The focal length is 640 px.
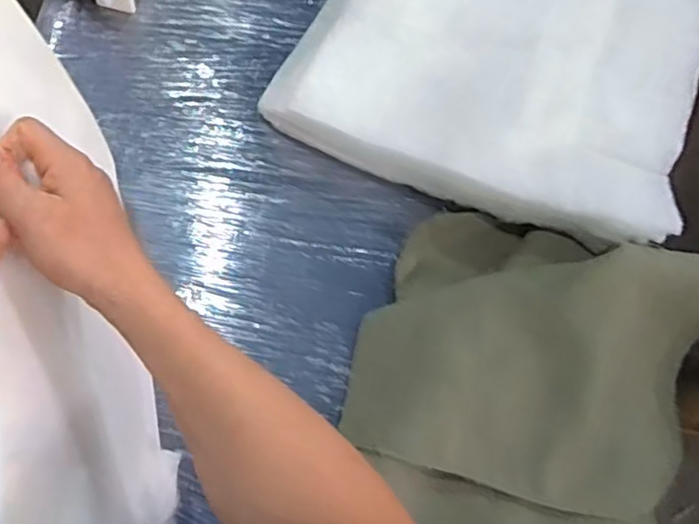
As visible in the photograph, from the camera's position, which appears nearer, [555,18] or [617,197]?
[617,197]

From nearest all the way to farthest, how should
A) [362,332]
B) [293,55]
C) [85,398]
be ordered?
[85,398] → [362,332] → [293,55]

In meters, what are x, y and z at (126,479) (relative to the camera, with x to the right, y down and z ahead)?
(-0.187, 0.181, 0.523)

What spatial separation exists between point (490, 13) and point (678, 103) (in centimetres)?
28.4

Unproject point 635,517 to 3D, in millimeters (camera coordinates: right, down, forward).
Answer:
(332, 300, 794)

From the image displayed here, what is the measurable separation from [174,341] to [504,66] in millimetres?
668

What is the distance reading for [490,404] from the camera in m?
0.764

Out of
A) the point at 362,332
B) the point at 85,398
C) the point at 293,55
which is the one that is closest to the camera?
the point at 85,398

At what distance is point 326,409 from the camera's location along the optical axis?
0.815 m

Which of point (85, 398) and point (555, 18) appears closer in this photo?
point (85, 398)

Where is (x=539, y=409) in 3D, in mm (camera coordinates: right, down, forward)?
(216, 171, 769)

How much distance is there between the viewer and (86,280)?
38.1 centimetres

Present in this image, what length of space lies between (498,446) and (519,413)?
0.045 metres

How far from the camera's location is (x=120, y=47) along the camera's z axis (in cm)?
93.3

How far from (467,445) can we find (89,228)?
1.753ft

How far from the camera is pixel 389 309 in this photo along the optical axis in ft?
2.692

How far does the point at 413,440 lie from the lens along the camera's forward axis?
77.3 cm

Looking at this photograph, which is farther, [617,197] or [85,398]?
[617,197]

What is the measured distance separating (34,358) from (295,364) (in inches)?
16.99

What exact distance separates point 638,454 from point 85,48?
929 mm

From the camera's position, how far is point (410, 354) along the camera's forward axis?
79.2 cm

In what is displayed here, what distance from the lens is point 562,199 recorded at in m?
0.830

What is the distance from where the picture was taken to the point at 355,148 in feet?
2.740
